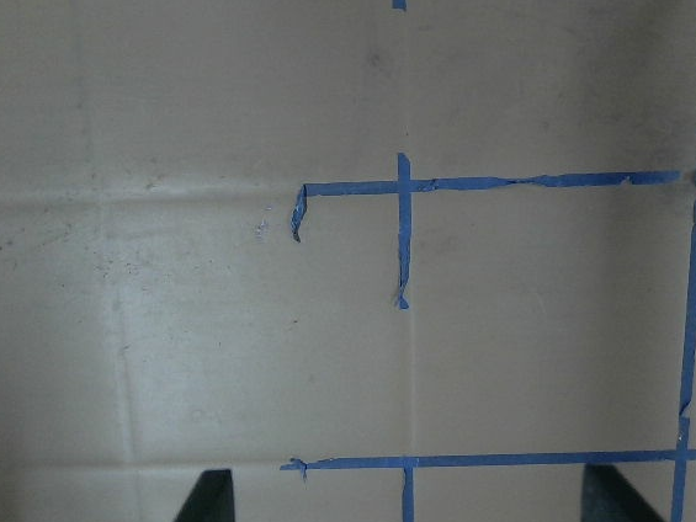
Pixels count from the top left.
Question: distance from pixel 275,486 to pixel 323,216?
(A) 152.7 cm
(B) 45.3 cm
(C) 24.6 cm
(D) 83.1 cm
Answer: (C) 24.6 cm

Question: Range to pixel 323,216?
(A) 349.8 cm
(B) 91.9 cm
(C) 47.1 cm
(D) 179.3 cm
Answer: (C) 47.1 cm

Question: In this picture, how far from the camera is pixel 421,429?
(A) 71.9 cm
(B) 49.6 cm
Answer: (B) 49.6 cm

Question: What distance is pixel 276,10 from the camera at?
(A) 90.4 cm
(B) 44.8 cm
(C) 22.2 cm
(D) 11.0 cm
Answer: (B) 44.8 cm

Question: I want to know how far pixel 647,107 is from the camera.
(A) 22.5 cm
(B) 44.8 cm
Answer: (B) 44.8 cm

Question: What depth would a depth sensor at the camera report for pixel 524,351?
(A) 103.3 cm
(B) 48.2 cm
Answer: (B) 48.2 cm

